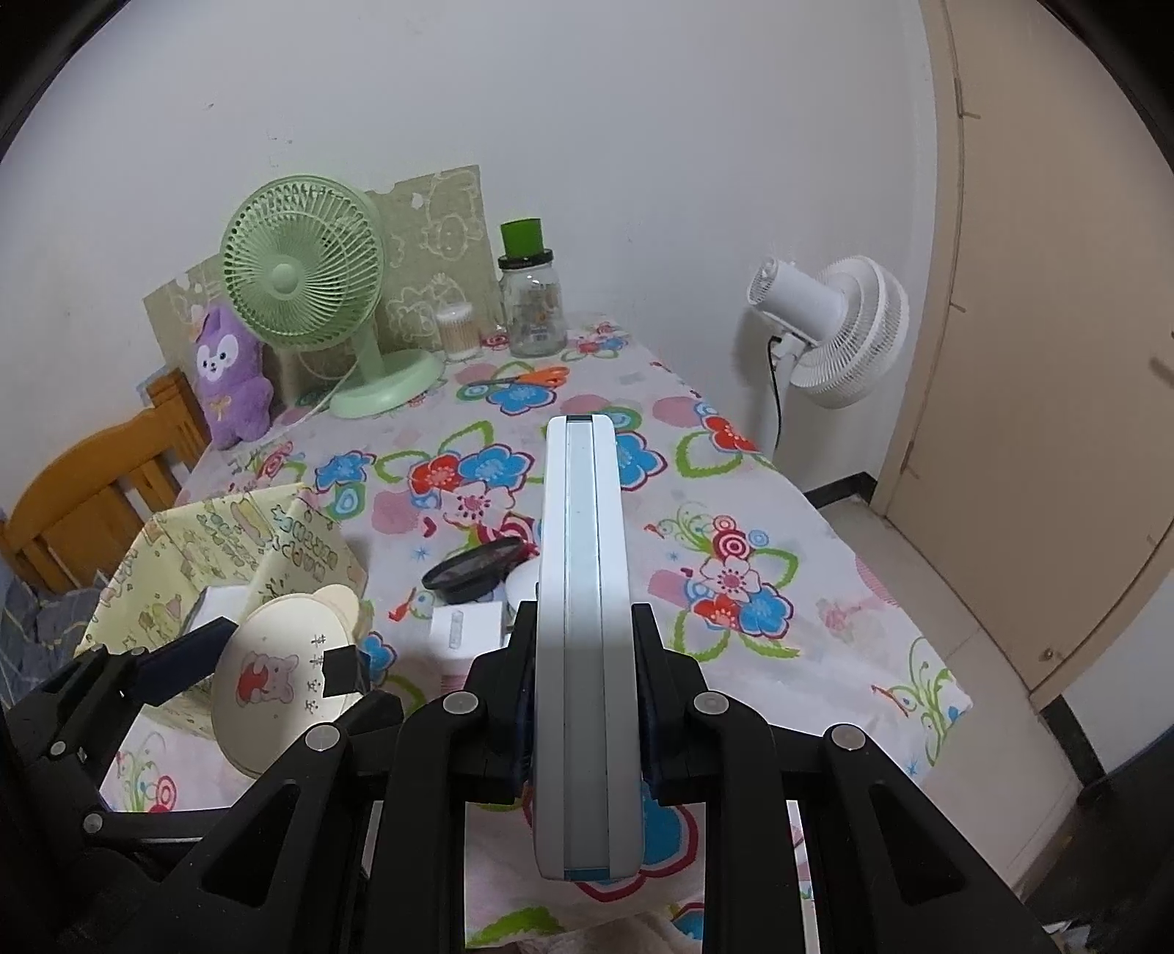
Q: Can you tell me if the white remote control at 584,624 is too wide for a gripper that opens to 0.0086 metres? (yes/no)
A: yes
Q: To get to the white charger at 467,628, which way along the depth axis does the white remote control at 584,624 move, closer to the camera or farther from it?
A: farther
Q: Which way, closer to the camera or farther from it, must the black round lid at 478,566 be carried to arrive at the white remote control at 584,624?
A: closer
